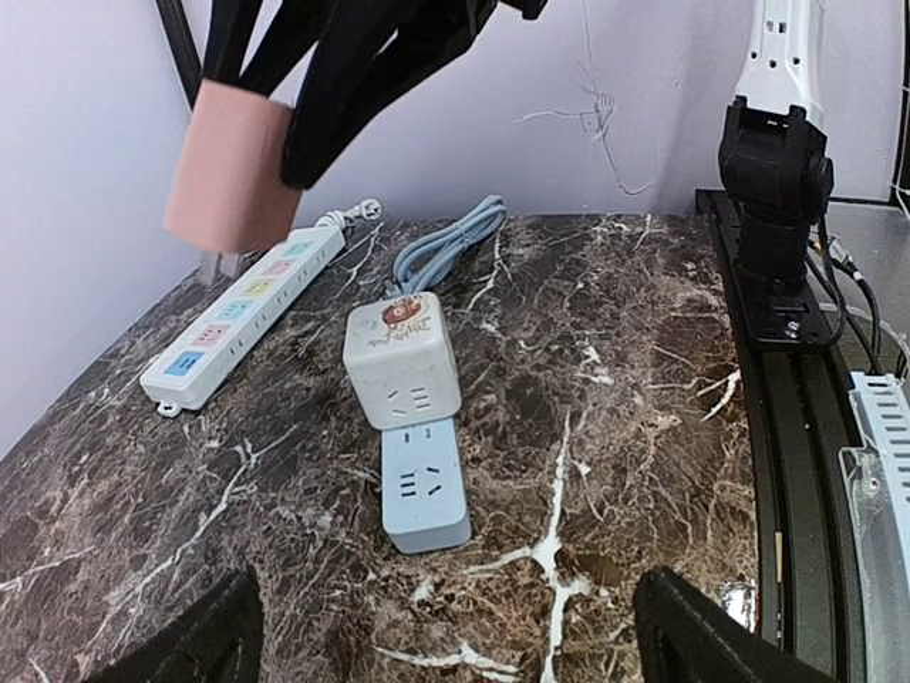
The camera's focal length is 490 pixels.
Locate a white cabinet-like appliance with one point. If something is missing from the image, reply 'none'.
none
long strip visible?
Yes.
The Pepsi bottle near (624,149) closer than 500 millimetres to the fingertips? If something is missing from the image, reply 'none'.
none
